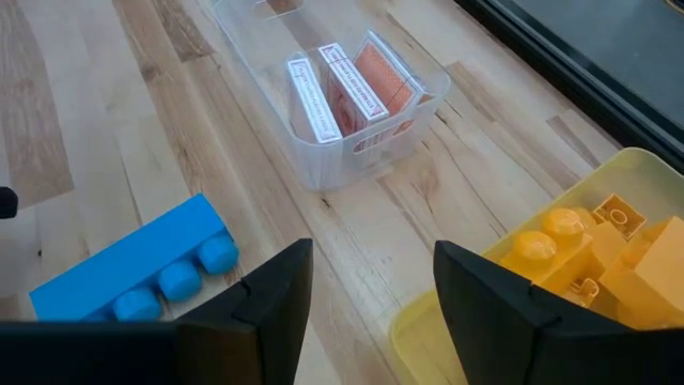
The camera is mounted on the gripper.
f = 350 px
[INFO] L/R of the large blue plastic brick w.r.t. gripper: left
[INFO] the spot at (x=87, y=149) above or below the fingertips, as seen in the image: above
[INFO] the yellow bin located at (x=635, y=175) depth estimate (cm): 28
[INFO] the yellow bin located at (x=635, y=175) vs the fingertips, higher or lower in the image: higher
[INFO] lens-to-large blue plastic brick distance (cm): 24
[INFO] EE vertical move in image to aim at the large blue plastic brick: down
